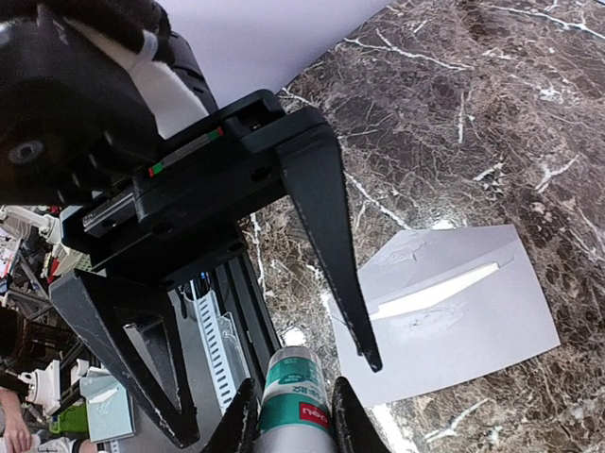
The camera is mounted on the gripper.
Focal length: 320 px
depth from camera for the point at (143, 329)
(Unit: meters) Looks like 0.137 meters.
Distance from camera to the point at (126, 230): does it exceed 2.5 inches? Yep.
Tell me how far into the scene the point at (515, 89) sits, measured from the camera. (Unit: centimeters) About 31.8 centimeters from the camera.
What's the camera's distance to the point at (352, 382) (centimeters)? Roughly 30.9 centimeters.
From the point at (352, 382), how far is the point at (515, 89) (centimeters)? It comes to 40.3 centimeters.
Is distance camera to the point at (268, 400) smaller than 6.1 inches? Yep.
